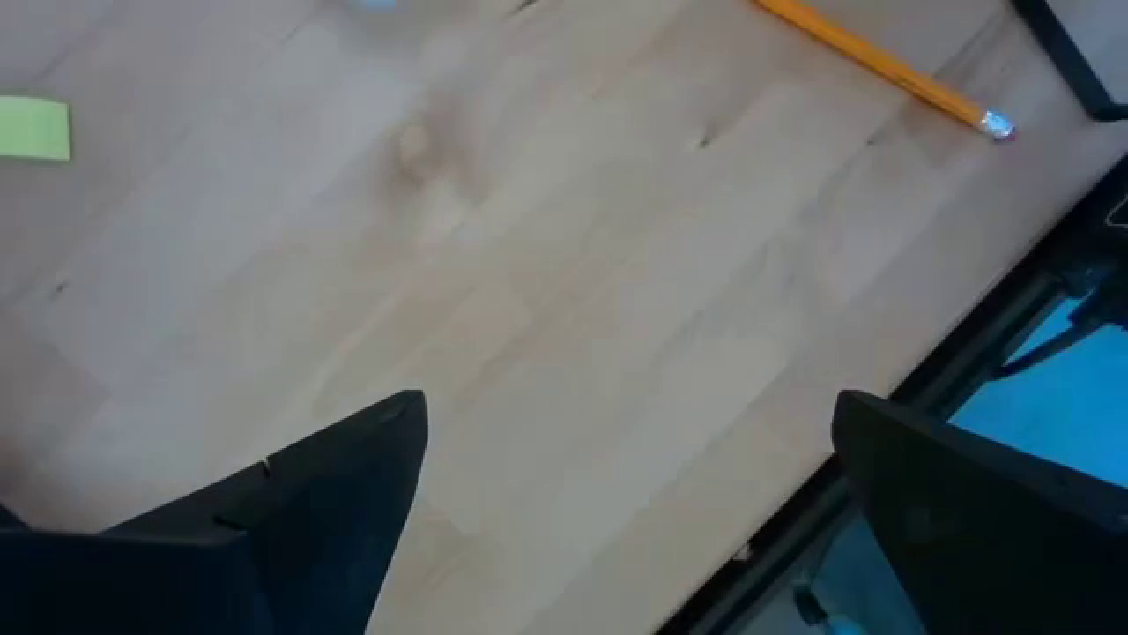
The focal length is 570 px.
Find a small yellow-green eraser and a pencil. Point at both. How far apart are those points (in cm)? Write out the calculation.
Small yellow-green eraser: pixel (32, 117), depth ≈ 20.4 cm
Pencil: pixel (989, 122), depth ≈ 25.4 cm
Offset across the image ≈ 38.3 cm
Depth offset = 25.4 - 20.4 = 5.0 cm
Distance = sqrt(offset across the image^2 + depth offset^2) = sqrt(38.3^2 + 5.0^2) = 38.6 cm
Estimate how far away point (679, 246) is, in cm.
24.6
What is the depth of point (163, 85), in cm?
21.2
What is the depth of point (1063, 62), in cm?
26.1
